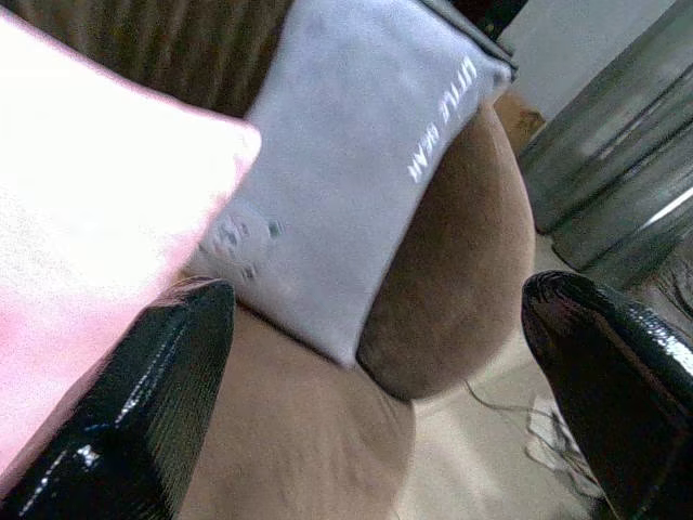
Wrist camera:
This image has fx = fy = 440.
What is the depth value of the surface at [674, 373], in millimeters? Format: JSON Answer: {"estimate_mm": 62}
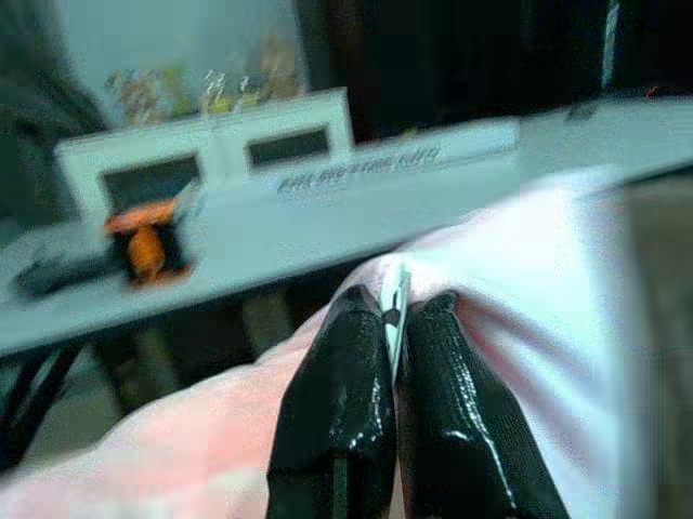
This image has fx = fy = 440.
What is the depth value of the surface at [337, 304], in millimeters? Format: JSON Answer: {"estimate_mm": 86}
